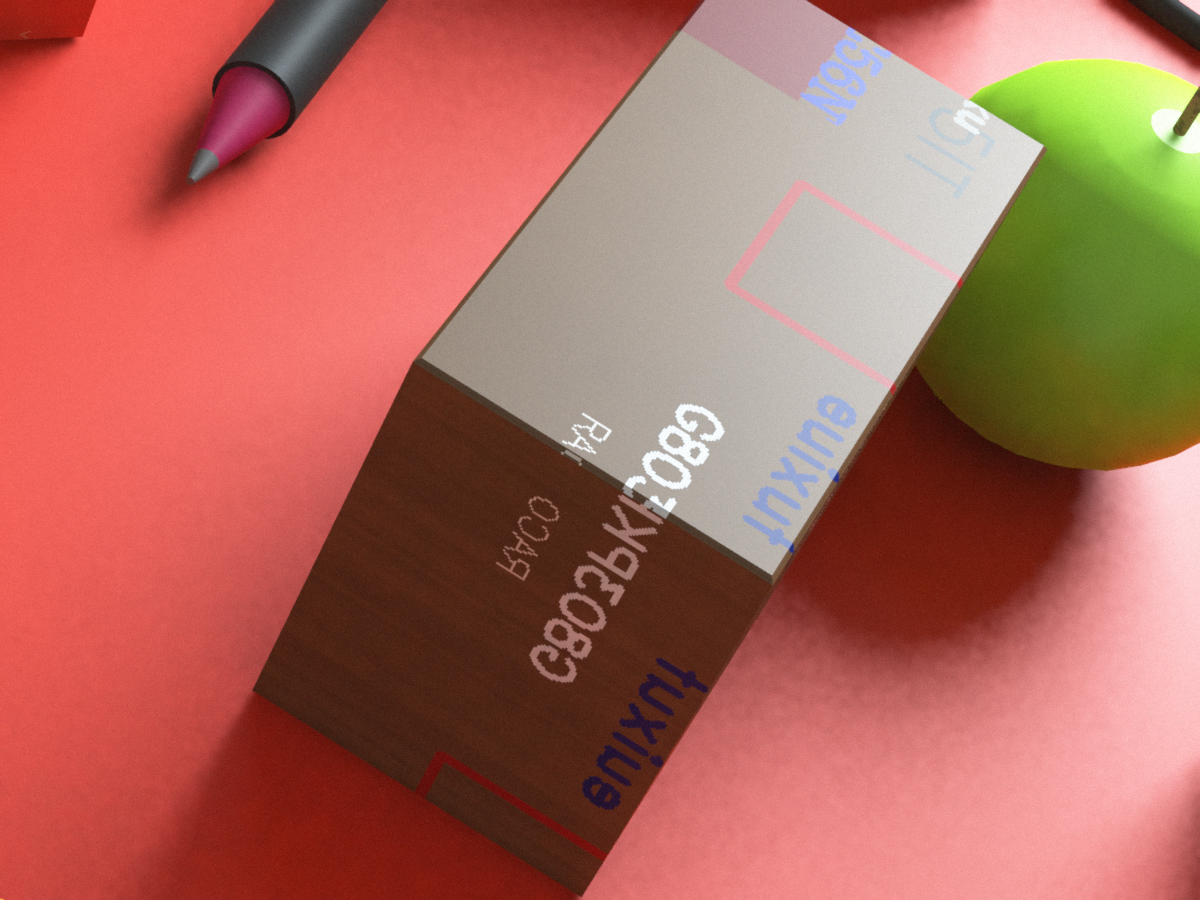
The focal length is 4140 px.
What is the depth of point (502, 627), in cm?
60.2
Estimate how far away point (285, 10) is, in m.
0.717
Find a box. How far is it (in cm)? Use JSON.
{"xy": [641, 424], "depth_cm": 58.6}
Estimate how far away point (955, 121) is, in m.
0.659
